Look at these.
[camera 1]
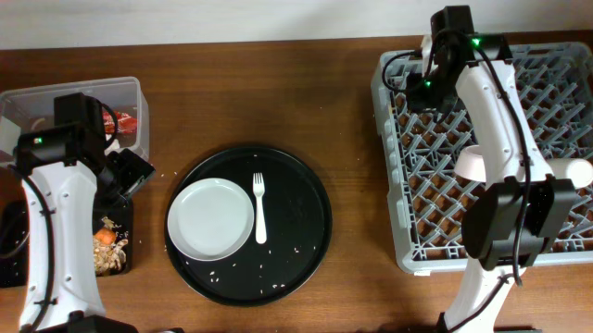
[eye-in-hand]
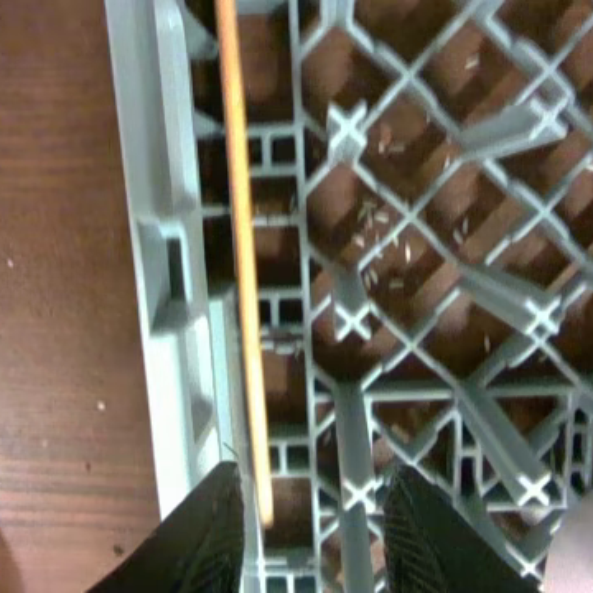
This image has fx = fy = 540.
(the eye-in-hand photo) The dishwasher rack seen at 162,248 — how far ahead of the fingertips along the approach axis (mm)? 72 mm
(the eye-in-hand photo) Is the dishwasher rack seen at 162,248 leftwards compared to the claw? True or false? True
